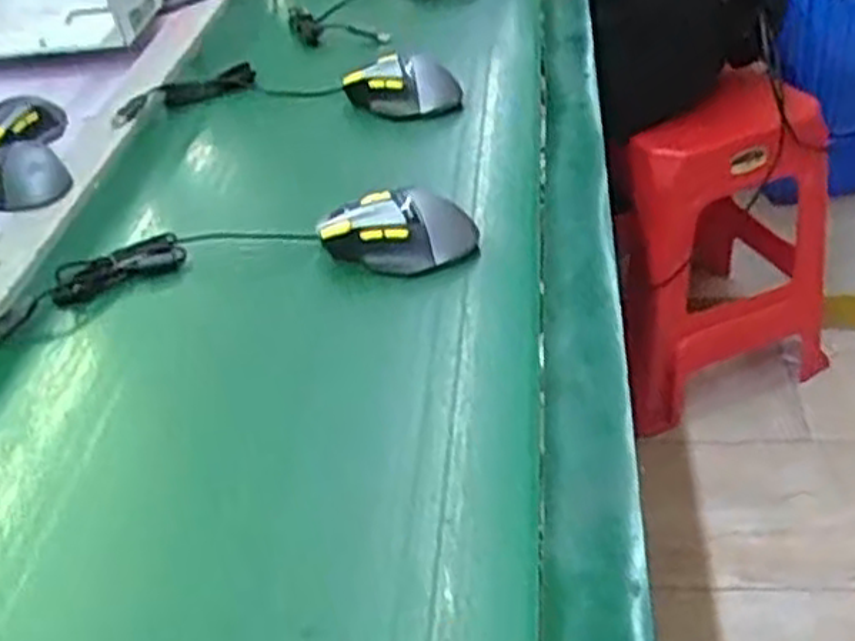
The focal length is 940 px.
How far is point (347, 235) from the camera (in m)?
0.694
